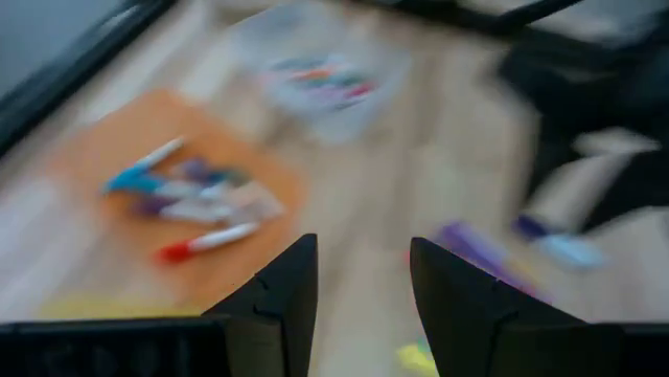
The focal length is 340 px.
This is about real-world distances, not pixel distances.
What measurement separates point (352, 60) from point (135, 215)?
0.329 m

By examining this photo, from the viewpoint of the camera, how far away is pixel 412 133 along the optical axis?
41.9 centimetres

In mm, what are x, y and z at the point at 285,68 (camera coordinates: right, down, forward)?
(-66, -158, 434)

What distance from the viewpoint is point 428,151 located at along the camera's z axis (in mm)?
406

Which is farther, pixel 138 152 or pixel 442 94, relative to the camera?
pixel 442 94

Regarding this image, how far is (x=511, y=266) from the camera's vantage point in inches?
13.09

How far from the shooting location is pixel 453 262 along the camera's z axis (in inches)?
3.32

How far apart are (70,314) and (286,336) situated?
0.285 meters

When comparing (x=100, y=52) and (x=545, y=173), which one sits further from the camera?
(x=100, y=52)

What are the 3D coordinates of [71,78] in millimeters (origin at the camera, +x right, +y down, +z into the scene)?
(-301, -128, 379)

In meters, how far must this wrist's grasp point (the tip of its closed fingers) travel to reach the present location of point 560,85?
0.151

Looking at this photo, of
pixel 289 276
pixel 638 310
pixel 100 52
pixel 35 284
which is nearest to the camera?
pixel 289 276

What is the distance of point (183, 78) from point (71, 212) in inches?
7.98

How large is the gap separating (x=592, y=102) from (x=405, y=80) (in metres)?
0.314

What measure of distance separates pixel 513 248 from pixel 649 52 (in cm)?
21.1

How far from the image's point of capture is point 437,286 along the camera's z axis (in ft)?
0.275

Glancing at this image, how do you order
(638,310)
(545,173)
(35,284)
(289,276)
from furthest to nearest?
(638,310) > (35,284) > (545,173) > (289,276)

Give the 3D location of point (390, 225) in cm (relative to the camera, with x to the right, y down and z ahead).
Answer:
(5.3, 3.4, 34.1)

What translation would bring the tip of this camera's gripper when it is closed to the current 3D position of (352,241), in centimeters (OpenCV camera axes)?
(0.5, 2.9, 21.7)

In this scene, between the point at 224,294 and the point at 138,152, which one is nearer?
the point at 224,294

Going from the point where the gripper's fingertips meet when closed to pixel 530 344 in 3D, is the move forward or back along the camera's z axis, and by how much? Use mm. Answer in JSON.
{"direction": "back", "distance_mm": 58}

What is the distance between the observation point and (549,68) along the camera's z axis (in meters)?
0.176

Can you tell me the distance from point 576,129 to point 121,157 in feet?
1.281

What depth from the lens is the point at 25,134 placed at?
1.125ft

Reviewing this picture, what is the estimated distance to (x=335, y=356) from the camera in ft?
0.880

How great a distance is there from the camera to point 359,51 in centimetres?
48.8

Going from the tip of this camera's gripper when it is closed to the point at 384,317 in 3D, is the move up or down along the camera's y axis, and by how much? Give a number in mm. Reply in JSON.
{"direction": "down", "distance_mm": 89}
